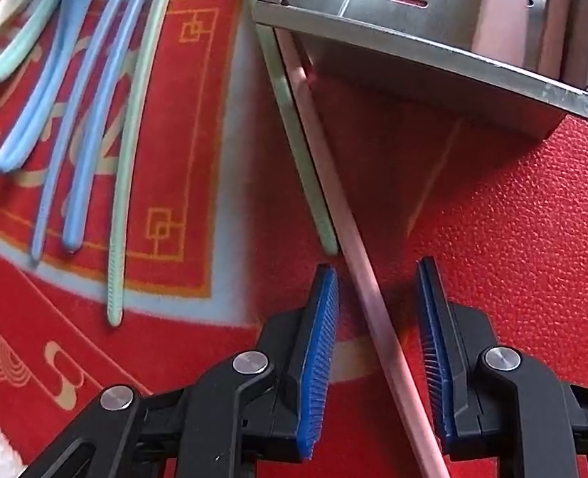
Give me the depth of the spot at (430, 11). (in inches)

It's 5.3 in away.

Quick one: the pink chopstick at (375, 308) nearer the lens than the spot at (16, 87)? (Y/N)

Y

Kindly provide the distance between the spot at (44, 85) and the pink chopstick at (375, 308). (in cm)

Close to 17.2 cm.

